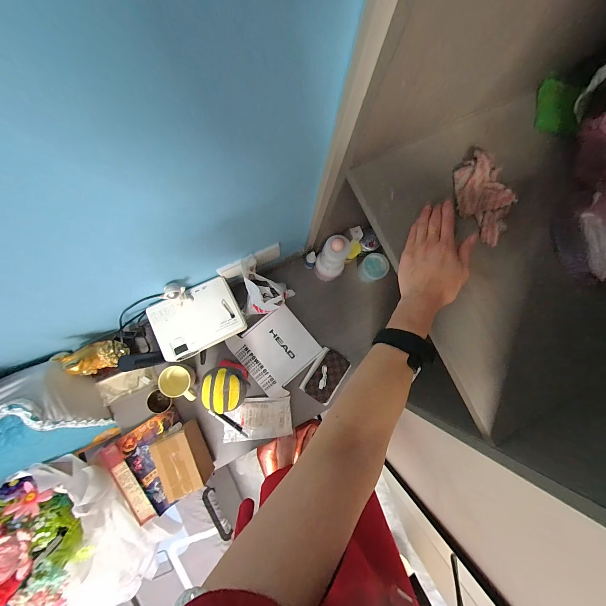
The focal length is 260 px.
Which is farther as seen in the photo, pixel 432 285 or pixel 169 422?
pixel 169 422

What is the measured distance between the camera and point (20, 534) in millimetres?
637

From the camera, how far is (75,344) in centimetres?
71.3

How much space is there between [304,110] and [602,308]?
0.65 metres

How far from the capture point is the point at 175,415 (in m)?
0.75

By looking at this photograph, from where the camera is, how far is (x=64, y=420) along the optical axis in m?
0.61

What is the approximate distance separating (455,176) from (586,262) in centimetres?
22.3

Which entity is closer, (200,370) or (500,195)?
(500,195)

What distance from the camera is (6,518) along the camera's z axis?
2.125ft

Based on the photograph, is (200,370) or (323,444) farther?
(200,370)

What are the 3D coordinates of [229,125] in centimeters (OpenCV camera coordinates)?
(-16.0, -38.6, 55.9)

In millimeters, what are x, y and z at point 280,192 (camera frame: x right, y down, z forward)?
(-63, -305, 712)

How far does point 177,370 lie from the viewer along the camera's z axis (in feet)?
2.52

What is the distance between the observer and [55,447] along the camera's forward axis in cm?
67.8

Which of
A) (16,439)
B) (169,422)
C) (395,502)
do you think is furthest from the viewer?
(395,502)

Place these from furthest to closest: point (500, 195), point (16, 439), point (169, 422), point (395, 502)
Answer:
point (395, 502), point (169, 422), point (16, 439), point (500, 195)

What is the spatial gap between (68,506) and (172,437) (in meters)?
0.36

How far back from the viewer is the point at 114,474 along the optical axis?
72.7cm

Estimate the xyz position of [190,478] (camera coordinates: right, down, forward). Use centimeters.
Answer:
(-28.1, 43.9, 64.3)

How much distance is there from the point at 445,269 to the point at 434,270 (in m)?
0.01

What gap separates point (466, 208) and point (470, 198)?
0.046 feet

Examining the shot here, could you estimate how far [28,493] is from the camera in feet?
2.22

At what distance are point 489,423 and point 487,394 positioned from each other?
0.04 meters
